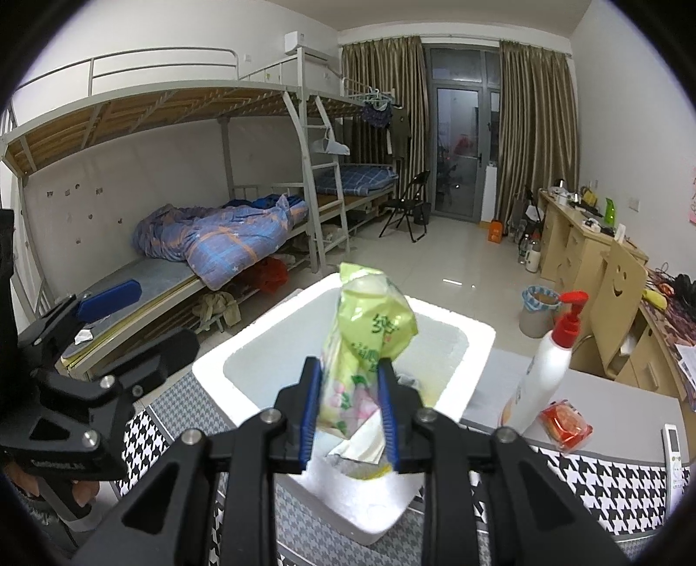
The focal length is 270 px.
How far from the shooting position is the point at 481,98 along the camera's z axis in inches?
96.36

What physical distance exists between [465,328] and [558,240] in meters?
2.395

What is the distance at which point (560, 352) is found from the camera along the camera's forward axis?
184 mm

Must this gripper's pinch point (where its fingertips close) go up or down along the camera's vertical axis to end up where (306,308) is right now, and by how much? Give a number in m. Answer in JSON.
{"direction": "up", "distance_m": 0.026}

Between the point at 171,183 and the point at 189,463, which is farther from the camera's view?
the point at 171,183

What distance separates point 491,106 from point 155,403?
4.022 m

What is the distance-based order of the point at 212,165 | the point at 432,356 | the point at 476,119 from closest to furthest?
the point at 432,356
the point at 212,165
the point at 476,119

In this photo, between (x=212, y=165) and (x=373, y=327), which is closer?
(x=373, y=327)

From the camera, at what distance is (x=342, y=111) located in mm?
2552

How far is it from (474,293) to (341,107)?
225.2cm

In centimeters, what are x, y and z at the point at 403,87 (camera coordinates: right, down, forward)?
(73.4, -277.6, 269.1)

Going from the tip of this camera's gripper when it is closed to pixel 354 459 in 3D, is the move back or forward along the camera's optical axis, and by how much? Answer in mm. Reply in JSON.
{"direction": "back", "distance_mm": 20}

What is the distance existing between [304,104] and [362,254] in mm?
1447

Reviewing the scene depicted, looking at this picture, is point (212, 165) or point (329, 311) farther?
point (212, 165)

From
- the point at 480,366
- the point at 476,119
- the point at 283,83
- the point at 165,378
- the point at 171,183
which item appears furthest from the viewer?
the point at 476,119

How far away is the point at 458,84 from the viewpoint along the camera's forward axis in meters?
2.484

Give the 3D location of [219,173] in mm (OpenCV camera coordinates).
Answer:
(-1202, -1136, 2077)

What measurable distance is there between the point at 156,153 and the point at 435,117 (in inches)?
129.27

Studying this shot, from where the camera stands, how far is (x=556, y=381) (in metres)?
0.183

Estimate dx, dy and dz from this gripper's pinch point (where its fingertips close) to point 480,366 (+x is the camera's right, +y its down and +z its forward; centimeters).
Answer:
(8.9, 1.1, 3.3)

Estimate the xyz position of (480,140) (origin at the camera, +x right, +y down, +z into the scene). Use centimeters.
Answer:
(173.3, -205.3, 277.1)

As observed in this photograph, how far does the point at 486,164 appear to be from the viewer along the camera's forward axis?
9.474ft

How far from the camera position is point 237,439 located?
6.5cm

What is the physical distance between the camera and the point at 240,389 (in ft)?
0.625

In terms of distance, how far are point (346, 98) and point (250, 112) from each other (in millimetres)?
887

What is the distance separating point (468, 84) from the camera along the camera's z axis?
7.943ft

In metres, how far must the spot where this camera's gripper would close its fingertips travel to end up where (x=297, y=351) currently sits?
0.124
